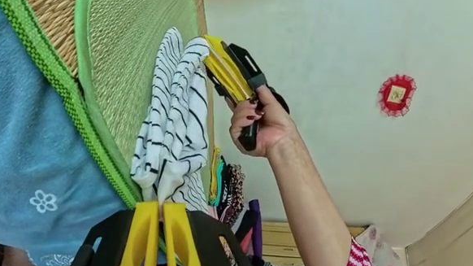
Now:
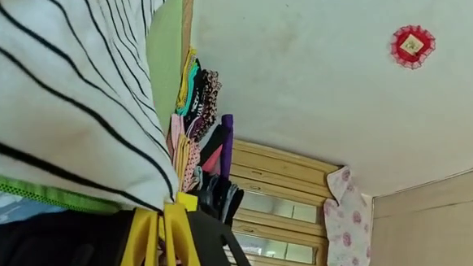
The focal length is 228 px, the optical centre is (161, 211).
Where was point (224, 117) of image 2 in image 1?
[251, 203]
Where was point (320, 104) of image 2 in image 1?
[333, 174]
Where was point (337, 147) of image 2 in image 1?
[360, 210]
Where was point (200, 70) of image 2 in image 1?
[225, 165]
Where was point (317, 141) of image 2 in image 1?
[339, 209]
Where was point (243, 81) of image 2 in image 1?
[263, 169]
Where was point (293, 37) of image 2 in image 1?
[297, 123]
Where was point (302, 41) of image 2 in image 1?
[305, 124]
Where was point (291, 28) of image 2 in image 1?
[294, 116]
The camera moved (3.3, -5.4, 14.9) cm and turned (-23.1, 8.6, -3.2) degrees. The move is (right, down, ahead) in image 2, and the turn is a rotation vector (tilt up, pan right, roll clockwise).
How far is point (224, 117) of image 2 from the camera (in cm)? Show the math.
Same point in image 1: (251, 203)
Lens distortion: too large to triangulate
Depth ≈ 141.0 cm
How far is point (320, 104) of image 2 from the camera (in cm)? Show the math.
Same point in image 1: (333, 174)
Lens distortion: too large to triangulate
Depth ≈ 111.8 cm
